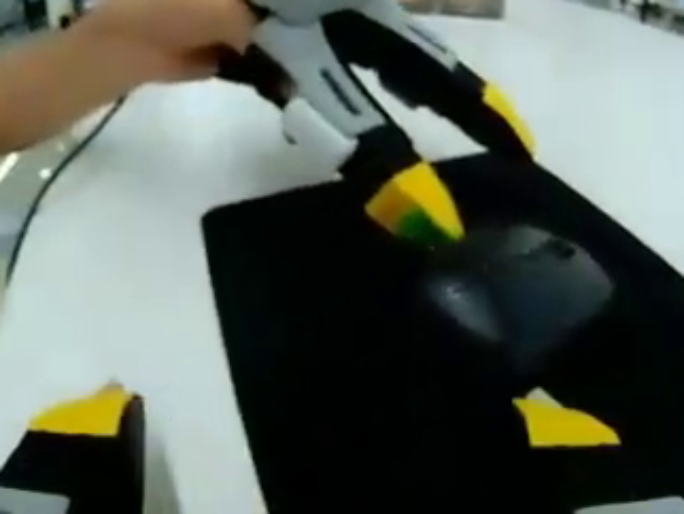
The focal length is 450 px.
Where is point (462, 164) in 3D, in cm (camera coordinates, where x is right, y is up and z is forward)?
(7.4, 5.6, 26.6)

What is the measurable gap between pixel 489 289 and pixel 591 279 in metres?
0.042

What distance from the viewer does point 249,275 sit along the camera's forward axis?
0.195 metres

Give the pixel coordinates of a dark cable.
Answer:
(43, 194)

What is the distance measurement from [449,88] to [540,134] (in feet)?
0.406

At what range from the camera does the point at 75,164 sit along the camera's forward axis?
0.939ft

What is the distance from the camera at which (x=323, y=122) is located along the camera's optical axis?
17.2cm

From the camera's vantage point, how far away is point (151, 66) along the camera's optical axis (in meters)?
0.218

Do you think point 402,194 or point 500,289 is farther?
point 402,194

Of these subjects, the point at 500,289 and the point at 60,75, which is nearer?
the point at 500,289

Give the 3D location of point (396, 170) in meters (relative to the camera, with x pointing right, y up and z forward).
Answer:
(0.021, 0.033, 0.171)

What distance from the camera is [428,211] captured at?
172mm

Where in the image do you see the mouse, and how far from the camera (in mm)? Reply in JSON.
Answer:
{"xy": [523, 285], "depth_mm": 148}

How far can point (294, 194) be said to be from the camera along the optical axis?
24.5 cm

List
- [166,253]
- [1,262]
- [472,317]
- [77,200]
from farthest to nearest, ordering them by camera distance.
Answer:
[1,262]
[77,200]
[166,253]
[472,317]

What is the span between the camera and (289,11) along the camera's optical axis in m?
0.168

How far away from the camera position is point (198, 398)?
0.146m

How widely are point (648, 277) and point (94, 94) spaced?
1.044 ft

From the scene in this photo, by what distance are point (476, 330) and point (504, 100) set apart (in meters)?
0.142
